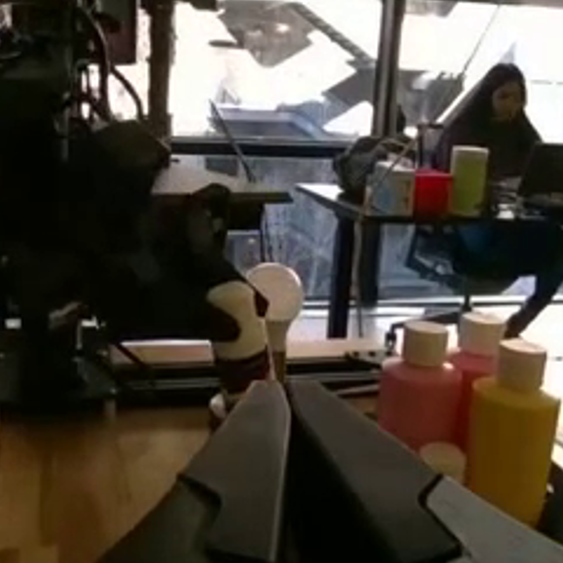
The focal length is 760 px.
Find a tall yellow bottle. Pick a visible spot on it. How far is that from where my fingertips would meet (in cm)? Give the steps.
Where the fingertips would meet: pixel (297, 405), depth ≈ 10.9 cm
Tall yellow bottle: pixel (514, 414), depth ≈ 43.0 cm
Ahead = object depth − fingertip depth = 43.0 − 10.9 = 32.1 cm
Right of the fingertips ≈ 15.5 cm
Down from the fingertips ≈ 6.0 cm
Total distance = √(ahead² + right² + down²) = √(32.1² + 15.5² + 6.0²) = 36.1 cm
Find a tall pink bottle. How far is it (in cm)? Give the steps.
Pixel: (421, 381)
Edge pixels: (381, 385), (458, 385)
Size in the image = 458 − 381 = 77 px
Physical size ≈ 4.6 cm
Distance = focal length × physical size / size in the image = 760 × 4.6 / 77 = 45.4 cm
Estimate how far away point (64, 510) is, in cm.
55.5
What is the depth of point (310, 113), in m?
3.674
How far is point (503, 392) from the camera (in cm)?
43.9
